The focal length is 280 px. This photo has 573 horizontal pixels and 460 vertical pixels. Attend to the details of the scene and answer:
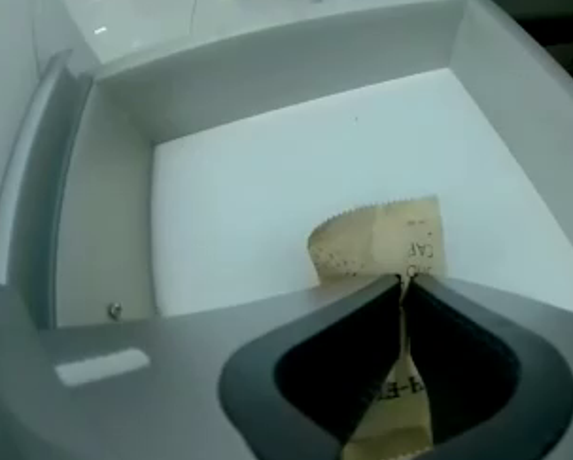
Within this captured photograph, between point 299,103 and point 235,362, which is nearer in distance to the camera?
point 235,362

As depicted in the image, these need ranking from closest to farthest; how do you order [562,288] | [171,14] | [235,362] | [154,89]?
[235,362] → [562,288] → [154,89] → [171,14]

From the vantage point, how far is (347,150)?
0.153m

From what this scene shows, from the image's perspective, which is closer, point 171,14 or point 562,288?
point 562,288

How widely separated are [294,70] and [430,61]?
0.298 feet

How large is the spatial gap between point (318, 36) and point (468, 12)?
0.095 m

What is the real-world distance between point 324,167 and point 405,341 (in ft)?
0.310

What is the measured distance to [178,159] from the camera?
0.180 m

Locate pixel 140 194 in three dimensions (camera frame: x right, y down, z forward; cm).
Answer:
(-8.4, -1.6, 17.1)

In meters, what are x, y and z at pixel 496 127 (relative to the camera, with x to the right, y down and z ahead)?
(0.122, -0.056, 0.129)

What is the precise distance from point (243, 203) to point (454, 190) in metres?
0.114

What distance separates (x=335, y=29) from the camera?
0.127m

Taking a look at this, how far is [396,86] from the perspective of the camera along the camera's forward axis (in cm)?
15.6

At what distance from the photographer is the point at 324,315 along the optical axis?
87 mm

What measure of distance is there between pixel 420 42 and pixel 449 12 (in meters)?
0.027

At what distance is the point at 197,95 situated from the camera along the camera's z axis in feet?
0.520

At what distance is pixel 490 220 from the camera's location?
0.123 metres

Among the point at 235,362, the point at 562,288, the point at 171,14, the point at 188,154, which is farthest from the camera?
the point at 171,14

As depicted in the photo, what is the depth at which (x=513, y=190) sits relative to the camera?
0.399 ft

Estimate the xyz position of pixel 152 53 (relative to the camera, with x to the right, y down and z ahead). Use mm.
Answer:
(-78, -85, 138)

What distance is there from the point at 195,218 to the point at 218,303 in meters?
0.046

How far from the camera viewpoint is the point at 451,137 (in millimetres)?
139

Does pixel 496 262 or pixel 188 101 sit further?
pixel 188 101
